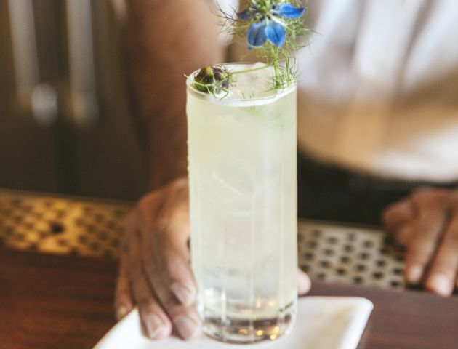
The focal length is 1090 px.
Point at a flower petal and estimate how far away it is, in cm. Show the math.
Position in the image: (289, 11)
Opposite edges: (275, 9), (304, 12)
Size in pixels = √((304 − 275)² + (12 − 9)²) = 29 px
Physical size ≈ 1.6 cm
Depth = focal length × physical size / size in pixels = 1090 × 1.6 / 29 = 60.1 cm
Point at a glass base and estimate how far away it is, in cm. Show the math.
Position in the image: (250, 328)
Opposite edges: (203, 332), (294, 322)
Size in pixels = √((294 − 203)² + (332 − 322)²) = 92 px
Physical size ≈ 5.6 cm
Depth = focal length × physical size / size in pixels = 1090 × 5.6 / 92 = 66.3 cm
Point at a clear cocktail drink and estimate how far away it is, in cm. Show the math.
Position in the image: (243, 208)
Opposite edges: (241, 64), (248, 341)
Size in pixels = √((248 − 241)² + (341 − 64)²) = 277 px
Physical size ≈ 16.5 cm
Depth = focal length × physical size / size in pixels = 1090 × 16.5 / 277 = 64.9 cm
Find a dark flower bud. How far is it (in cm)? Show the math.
Position in the image: (211, 80)
Opposite edges: (194, 81), (227, 78)
Size in pixels = √((227 − 194)² + (81 − 78)²) = 33 px
Physical size ≈ 1.9 cm
Depth = focal length × physical size / size in pixels = 1090 × 1.9 / 33 = 62.8 cm
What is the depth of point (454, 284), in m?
0.76
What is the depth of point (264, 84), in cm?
62.3
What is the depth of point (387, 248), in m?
0.84
